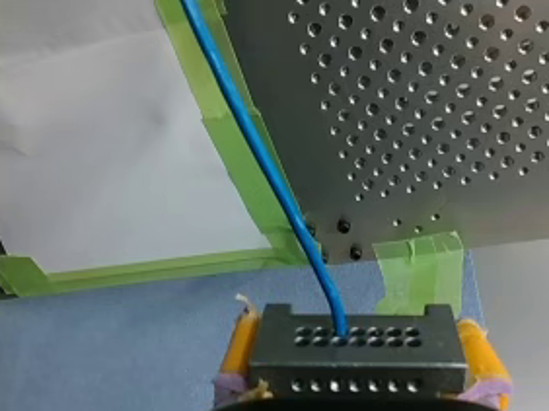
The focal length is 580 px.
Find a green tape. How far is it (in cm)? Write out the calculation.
Position in the image: (421, 261)
Edge pixels: (382, 273), (462, 273)
Apparent size = 462 - 382 = 80 px
Real size ≈ 6.9 cm
Distance = focal length * real size / apparent size = 580 * 6.9 / 80 = 50.0 cm
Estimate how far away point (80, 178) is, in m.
0.483
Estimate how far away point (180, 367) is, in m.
0.667
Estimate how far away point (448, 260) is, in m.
0.475
